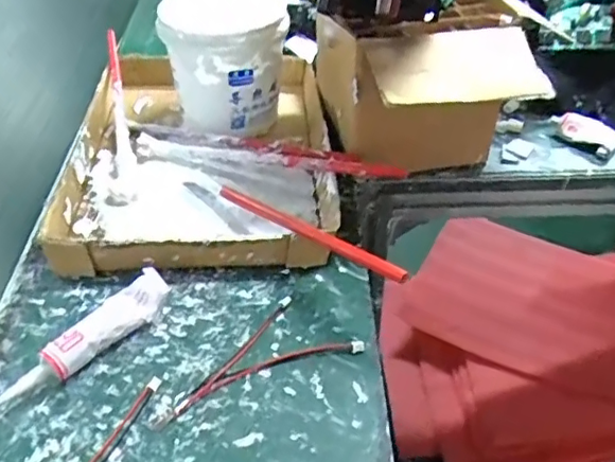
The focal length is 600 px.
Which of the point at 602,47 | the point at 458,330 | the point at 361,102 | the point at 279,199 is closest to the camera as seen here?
the point at 361,102

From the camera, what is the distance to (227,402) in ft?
1.31

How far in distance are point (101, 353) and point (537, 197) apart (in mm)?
434

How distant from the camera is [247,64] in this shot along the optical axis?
0.59 m

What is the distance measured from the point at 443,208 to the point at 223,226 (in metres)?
0.23

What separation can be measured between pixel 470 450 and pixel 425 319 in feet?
0.74

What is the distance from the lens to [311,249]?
47.9 cm

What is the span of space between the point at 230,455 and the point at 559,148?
44.8 centimetres

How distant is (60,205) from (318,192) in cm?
22.9

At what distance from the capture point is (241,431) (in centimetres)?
38.5

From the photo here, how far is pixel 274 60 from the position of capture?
1.981ft

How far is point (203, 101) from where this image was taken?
61.5cm

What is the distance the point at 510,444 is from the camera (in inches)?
33.44

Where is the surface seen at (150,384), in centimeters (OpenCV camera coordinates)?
(-10.7, 10.4, 40.4)

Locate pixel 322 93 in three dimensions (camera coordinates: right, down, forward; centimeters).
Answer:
(1.7, -14.9, 65.0)

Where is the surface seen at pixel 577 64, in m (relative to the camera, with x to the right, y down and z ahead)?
(0.298, -0.184, 0.660)

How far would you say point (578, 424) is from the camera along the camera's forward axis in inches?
32.65

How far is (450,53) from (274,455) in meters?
0.36

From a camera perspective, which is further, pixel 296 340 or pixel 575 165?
pixel 575 165

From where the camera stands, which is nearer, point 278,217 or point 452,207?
point 278,217

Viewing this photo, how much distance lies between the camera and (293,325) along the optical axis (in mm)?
449

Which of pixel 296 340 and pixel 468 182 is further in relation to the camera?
pixel 468 182

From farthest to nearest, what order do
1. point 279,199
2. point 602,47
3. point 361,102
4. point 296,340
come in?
point 602,47
point 279,199
point 361,102
point 296,340
